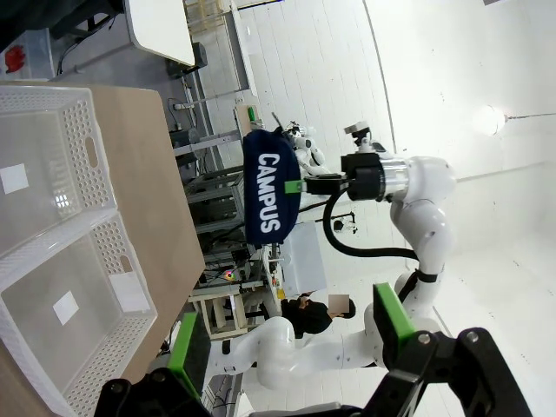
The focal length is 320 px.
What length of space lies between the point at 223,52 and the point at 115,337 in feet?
11.022

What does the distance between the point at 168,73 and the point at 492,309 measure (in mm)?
4085

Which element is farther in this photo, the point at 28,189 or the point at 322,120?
the point at 322,120

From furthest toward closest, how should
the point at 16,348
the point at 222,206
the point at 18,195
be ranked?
the point at 222,206 > the point at 18,195 > the point at 16,348

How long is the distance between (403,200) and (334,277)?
11.576ft

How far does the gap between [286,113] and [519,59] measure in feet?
10.272

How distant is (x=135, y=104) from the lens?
672 mm

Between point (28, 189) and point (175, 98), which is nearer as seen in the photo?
point (28, 189)

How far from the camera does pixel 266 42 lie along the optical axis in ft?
10.096

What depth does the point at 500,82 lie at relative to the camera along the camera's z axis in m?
2.859

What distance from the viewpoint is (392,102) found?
10.373 ft

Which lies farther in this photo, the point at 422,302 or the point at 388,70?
the point at 388,70

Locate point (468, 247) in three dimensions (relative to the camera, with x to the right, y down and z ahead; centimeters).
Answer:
(263.8, 42.6, 364.4)

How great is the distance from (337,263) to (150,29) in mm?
3552

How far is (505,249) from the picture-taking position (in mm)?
3402

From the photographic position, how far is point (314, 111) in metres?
3.305

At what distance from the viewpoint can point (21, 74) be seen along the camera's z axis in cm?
97.4

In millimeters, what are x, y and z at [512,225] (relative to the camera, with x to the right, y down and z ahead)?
(3319, 139, 3464)

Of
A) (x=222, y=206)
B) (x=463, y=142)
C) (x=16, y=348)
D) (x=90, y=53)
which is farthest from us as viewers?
(x=463, y=142)

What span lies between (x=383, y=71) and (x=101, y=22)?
9.296ft

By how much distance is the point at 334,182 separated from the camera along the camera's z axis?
22.64 inches

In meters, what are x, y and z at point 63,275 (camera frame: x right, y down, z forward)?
(-0.330, 0.096, 0.419)

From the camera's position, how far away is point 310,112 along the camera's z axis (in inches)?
130.41
